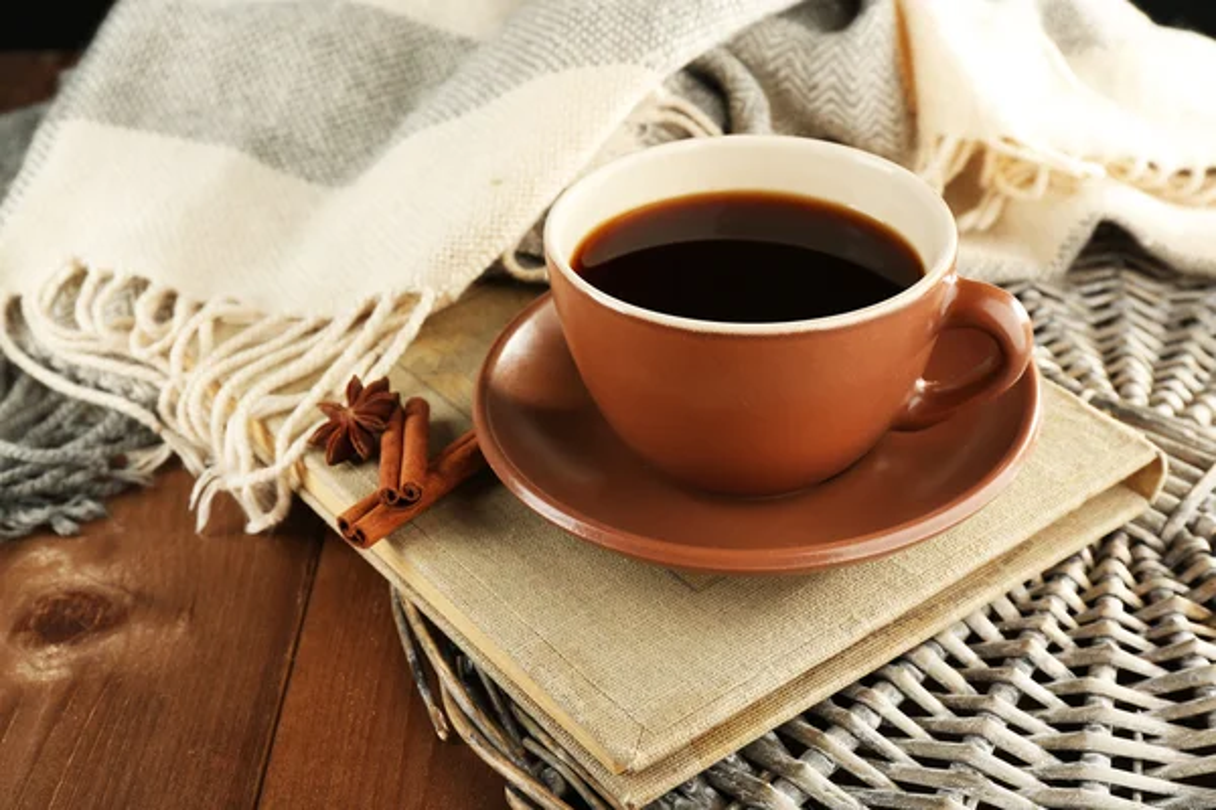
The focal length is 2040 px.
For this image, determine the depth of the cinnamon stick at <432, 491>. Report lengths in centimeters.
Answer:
Approximately 55 centimeters.
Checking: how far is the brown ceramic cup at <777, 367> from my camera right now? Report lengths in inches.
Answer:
19 inches from the camera.
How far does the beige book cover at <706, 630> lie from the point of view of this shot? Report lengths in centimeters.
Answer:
I'd estimate 50 centimeters.
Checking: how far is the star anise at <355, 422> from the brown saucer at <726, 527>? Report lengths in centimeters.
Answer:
About 12 centimeters.
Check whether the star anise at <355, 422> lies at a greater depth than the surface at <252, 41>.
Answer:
nope
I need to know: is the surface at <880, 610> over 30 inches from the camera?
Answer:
nope
